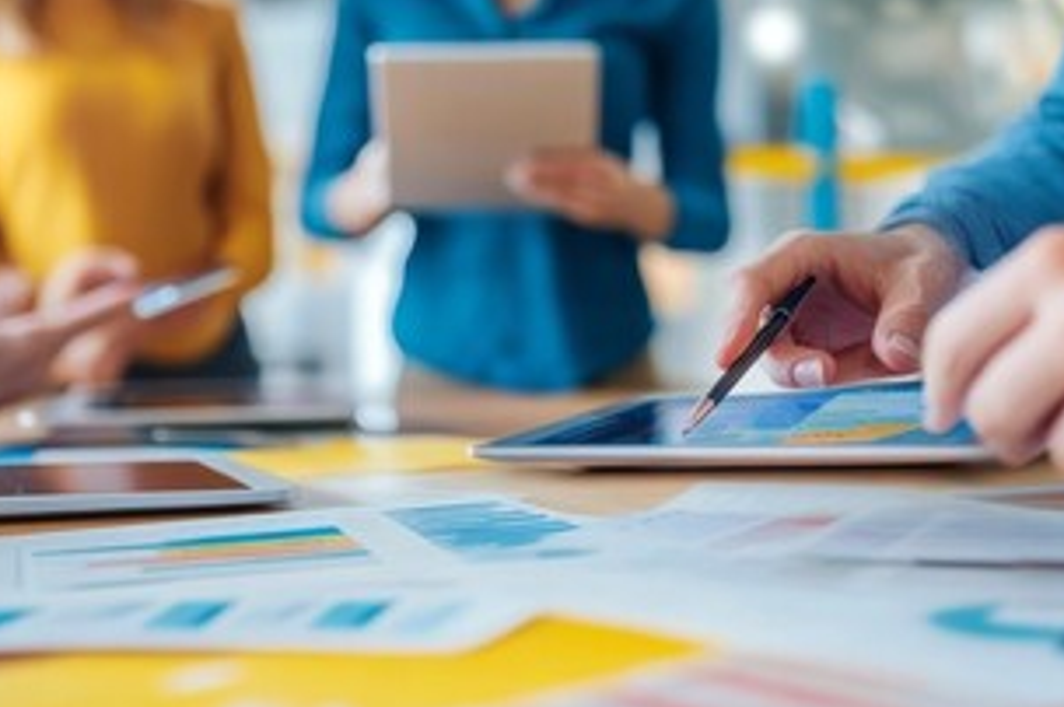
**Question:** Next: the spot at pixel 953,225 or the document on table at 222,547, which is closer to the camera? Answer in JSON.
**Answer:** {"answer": "document on table at 222,547"}

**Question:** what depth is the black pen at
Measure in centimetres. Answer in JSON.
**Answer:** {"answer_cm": 112.2}

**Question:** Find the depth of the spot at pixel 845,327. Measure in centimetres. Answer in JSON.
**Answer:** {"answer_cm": 119.7}

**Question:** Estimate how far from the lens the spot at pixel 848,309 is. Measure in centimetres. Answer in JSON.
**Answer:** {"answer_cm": 119.5}

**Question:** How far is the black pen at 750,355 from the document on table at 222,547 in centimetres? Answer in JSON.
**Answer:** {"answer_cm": 26.6}

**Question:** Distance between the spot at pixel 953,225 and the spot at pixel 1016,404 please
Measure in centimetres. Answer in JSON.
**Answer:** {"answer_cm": 38.1}

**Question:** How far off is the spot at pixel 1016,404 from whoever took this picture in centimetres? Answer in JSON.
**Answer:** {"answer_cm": 87.2}

